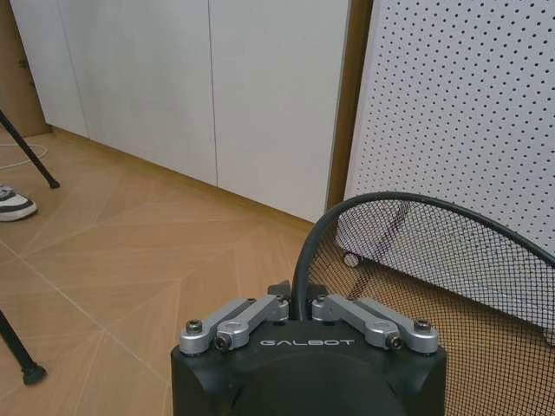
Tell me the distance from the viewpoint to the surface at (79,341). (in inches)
26.5 in.
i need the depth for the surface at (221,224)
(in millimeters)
1075 mm.
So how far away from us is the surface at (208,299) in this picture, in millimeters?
789 mm.
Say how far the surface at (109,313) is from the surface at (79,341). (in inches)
3.2 in.
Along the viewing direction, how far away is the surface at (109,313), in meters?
0.741 m.
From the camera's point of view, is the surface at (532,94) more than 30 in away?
No.
